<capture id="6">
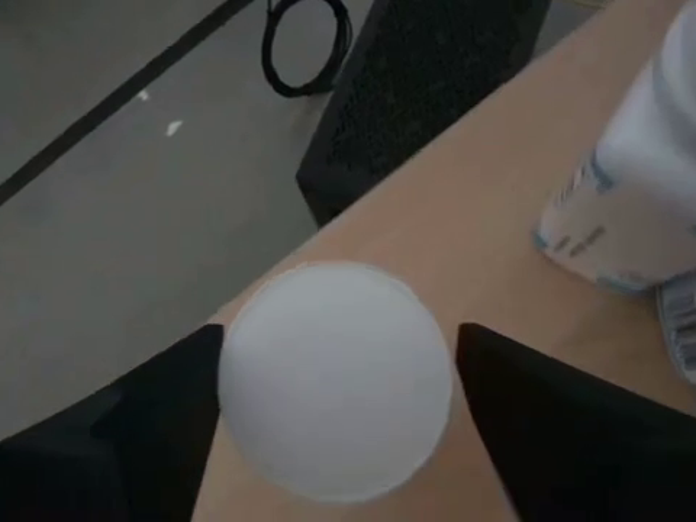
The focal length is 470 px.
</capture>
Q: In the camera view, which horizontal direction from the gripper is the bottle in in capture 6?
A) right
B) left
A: A)
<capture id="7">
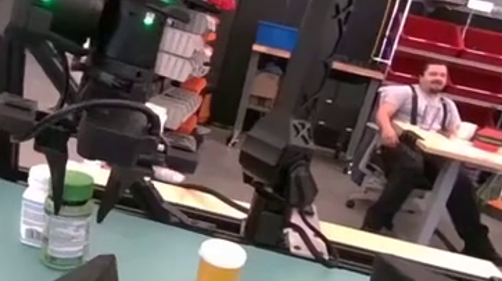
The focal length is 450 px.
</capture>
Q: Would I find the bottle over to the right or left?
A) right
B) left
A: B)
